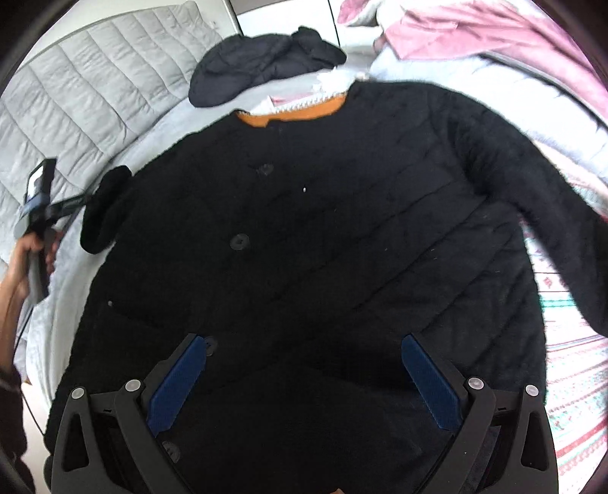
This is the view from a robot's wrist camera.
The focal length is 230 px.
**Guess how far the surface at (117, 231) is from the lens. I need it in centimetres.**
31.7cm

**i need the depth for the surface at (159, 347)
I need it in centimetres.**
17.3cm

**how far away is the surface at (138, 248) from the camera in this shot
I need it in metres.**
0.249m

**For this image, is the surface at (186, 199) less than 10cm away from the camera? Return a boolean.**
false

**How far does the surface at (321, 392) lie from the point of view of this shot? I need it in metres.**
0.120m

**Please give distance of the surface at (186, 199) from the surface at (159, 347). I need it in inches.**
7.4in

